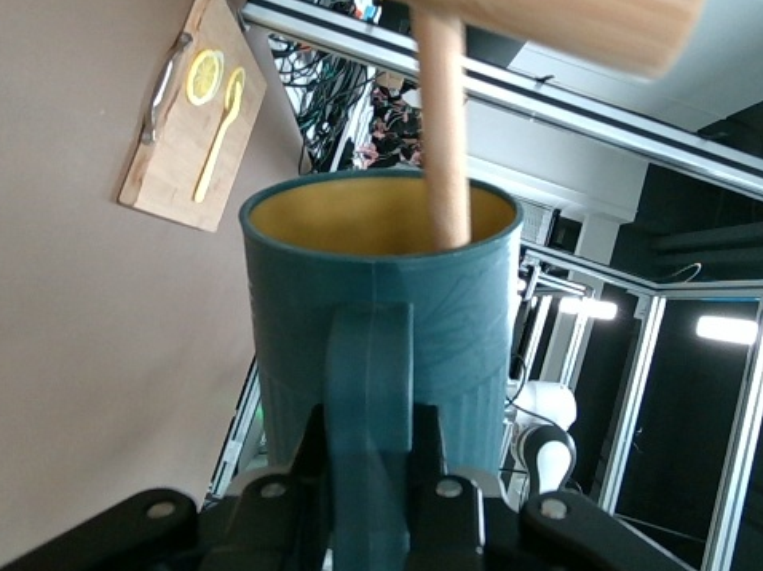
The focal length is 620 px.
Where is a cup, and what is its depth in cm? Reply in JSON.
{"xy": [374, 326], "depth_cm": 13.7}
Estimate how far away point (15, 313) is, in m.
0.474
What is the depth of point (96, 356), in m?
0.666
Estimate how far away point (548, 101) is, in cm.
75.0
